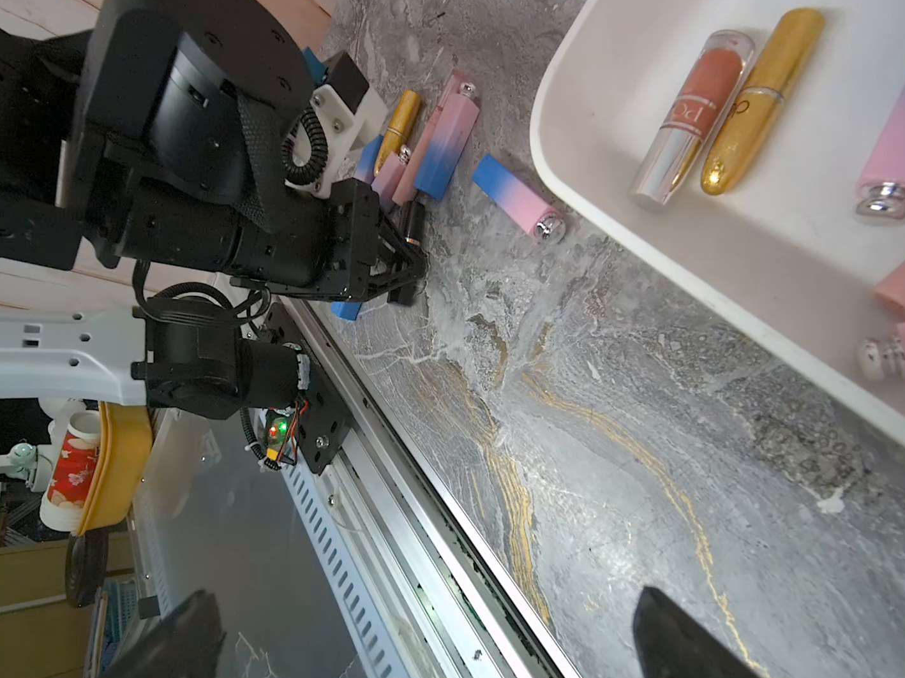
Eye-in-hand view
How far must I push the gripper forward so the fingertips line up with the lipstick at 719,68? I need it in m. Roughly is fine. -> around 0.18 m
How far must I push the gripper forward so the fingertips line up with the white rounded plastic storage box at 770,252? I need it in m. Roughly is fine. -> around 0.14 m
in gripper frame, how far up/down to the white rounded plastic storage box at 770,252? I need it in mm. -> 46 mm up
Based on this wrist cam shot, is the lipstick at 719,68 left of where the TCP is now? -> no
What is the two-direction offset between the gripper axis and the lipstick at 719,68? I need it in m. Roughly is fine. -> 0.13 m to the right; 0.12 m up
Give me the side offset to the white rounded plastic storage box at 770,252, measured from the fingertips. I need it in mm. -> 154 mm to the right
